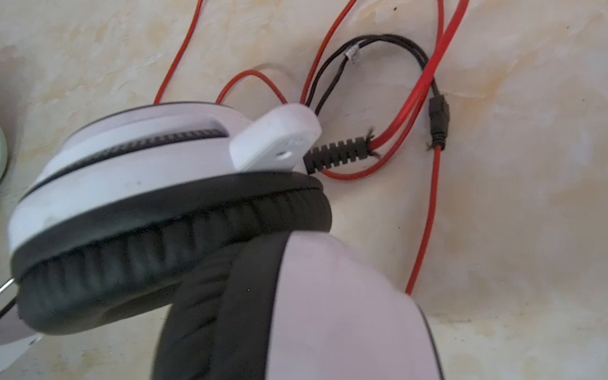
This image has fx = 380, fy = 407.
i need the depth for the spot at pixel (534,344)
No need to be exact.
~0.17 m.
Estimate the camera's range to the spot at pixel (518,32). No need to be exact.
~0.20 m.
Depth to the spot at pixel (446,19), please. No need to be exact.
~0.23 m.
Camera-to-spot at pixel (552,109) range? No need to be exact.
~0.19 m.
